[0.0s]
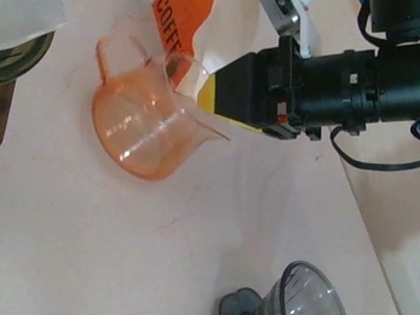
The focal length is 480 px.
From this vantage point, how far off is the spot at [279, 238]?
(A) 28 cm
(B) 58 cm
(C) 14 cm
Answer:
(B)
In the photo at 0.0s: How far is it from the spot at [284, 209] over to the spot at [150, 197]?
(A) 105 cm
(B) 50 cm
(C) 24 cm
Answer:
(C)
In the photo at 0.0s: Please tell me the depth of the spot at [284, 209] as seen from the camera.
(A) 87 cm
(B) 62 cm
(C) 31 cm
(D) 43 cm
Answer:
(B)
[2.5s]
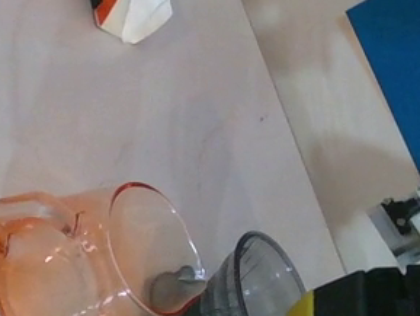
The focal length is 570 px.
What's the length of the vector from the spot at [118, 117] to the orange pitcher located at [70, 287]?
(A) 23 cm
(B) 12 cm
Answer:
(A)
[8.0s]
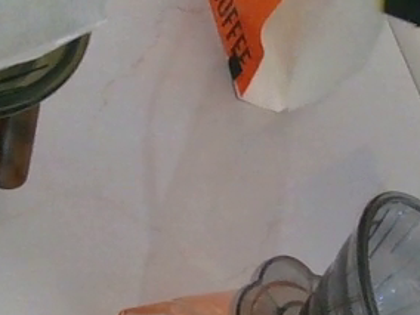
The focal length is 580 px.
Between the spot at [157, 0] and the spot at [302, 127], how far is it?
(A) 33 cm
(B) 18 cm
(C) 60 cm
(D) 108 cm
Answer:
(B)
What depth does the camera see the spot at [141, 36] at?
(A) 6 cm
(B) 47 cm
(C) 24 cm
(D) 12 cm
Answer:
(B)
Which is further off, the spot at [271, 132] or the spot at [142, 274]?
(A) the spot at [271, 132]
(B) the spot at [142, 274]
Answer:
(A)
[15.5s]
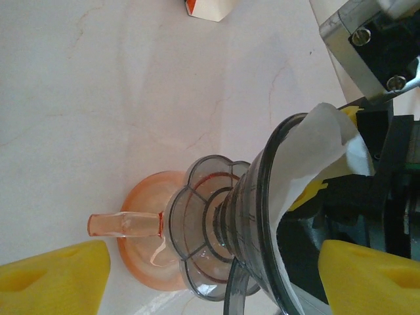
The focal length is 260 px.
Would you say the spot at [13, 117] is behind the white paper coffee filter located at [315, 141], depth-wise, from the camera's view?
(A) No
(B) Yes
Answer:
(B)
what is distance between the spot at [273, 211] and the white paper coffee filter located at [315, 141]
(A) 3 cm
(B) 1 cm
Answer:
(A)
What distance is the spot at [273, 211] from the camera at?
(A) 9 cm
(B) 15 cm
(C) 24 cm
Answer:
(A)
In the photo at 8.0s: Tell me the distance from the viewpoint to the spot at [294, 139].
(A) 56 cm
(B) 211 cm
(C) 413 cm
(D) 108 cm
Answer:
(A)
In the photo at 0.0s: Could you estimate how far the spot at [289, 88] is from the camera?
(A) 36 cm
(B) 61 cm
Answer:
(A)
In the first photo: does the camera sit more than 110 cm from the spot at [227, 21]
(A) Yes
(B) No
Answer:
(B)
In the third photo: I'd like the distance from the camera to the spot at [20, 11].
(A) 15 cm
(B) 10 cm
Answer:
(A)
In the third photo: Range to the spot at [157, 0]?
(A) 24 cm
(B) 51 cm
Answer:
(B)
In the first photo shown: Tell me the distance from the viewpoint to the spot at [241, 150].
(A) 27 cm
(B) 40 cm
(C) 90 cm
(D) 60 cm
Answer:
(D)
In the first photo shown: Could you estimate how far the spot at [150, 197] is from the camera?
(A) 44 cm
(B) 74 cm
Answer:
(A)
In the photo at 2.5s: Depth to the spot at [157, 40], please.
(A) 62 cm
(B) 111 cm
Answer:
(A)
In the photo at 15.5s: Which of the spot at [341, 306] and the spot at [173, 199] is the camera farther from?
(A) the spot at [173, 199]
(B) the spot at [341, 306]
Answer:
(A)
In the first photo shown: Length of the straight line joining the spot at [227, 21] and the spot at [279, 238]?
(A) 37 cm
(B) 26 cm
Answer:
(B)
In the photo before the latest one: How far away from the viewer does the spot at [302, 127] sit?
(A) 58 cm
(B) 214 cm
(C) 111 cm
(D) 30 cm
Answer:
(A)
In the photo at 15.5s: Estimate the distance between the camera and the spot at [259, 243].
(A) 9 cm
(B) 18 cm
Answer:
(A)
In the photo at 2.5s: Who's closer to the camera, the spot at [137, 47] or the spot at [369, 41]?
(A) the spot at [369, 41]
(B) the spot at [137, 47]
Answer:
(B)
